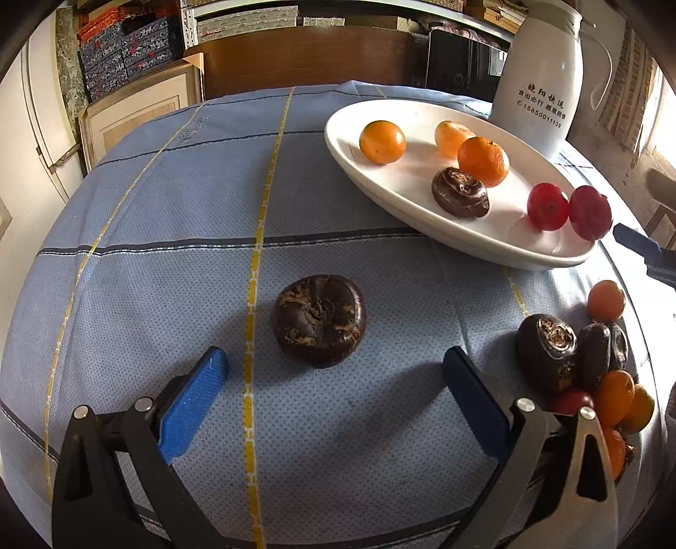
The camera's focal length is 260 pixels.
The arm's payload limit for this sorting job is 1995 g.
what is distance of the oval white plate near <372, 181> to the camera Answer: 12.8 centimetres
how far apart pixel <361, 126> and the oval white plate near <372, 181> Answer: 13.1 centimetres
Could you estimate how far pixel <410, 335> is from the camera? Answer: 12.0 centimetres
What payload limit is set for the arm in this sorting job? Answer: 1995 g
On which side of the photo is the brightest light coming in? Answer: The right side
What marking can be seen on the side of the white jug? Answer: It has dark printed Chinese characters and a line of numbers.
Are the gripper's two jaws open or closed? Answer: Open
